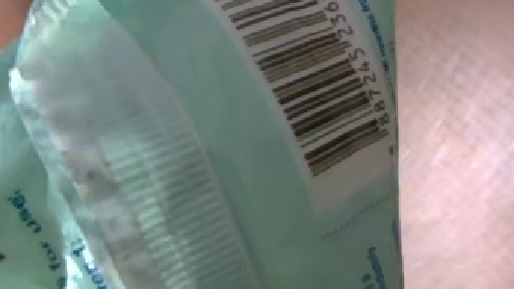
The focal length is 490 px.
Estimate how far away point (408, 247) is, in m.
0.165
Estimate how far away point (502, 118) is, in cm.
12.9
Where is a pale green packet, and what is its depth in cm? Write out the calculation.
Position in the image: (203, 82)
Edges: (41, 156), (395, 147)
Apparent size = √((395 − 41)² + (156 − 147)²) = 354 px
Real size ≈ 4.7 cm
Distance from the camera = focal length × real size / apparent size = 490 × 4.7 / 354 = 6.5 cm
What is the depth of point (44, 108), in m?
0.060
